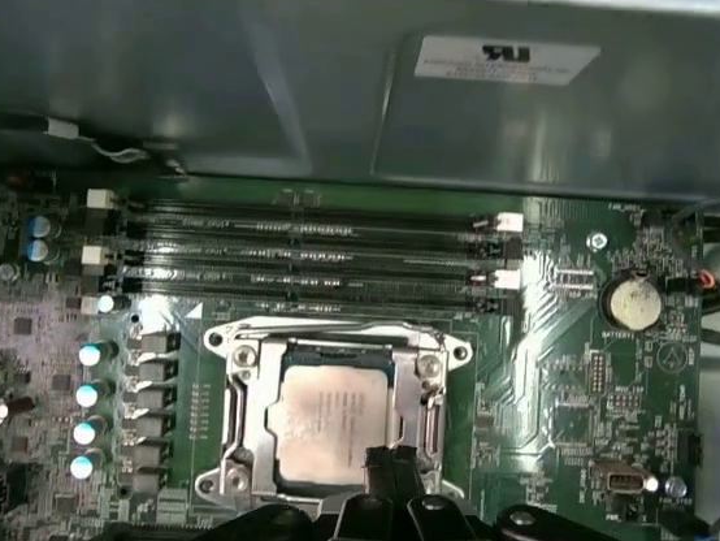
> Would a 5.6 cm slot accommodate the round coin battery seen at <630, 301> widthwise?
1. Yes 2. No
1. Yes
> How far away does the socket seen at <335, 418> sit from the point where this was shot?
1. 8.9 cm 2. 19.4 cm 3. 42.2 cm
2. 19.4 cm
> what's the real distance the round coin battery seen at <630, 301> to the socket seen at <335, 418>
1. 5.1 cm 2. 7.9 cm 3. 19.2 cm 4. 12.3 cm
4. 12.3 cm
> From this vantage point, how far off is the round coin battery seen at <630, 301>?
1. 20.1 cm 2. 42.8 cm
1. 20.1 cm
